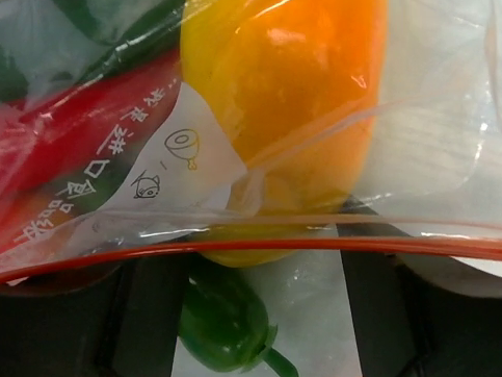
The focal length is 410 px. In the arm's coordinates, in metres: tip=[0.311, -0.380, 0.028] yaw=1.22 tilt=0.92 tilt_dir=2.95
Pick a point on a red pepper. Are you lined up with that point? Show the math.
Red pepper: pixel (9, 148)
Where the gripper would land if lowered vertically: (268, 205)
Offset right in the picture ≈ -0.074 m
Offset up in the picture ≈ 0.019 m
Picture right, in the arm's axes = (cos(yaw), sin(yaw)) = (cos(1.22), sin(1.22)) = (0.344, 0.939)
Picture up, in the arm's axes = (-sin(yaw), cos(yaw)) = (-0.939, 0.344)
Move = offset right × picture right + offset up × picture up = -0.074 × (0.344, 0.939) + 0.019 × (-0.939, 0.344) = (-0.043, -0.063) m
New position = tip + move = (0.311, -0.380) + (-0.043, -0.063) = (0.268, -0.443) m
Distance to move = √((-0.043)² + (-0.063)²) = 0.076 m
Lined up (within 0.02 m)? 0.076 ≥ 0.02, so no
